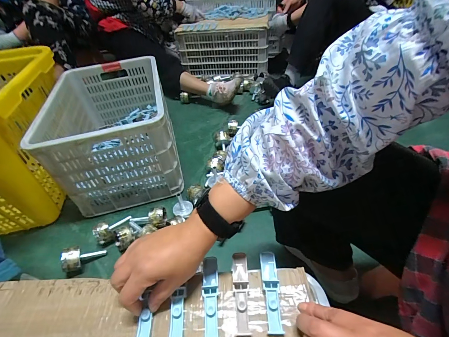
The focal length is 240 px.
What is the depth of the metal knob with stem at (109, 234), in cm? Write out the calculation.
Edges: (92, 229), (129, 220)
Real span ≈ 11.4 cm
Span in the image = √((129 - 92)² + (229 - 220)²) = 38 px
Depth = focal length × real span / span in the image = 240 × 11.4 / 38 = 72.0 cm
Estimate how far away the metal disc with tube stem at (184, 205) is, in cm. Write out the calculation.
Edges: (180, 193), (174, 215)
Real span ≈ 6.8 cm
Span in the image = √((180 - 174)² + (215 - 193)²) = 23 px
Depth = focal length × real span / span in the image = 240 × 6.8 / 23 = 71.0 cm
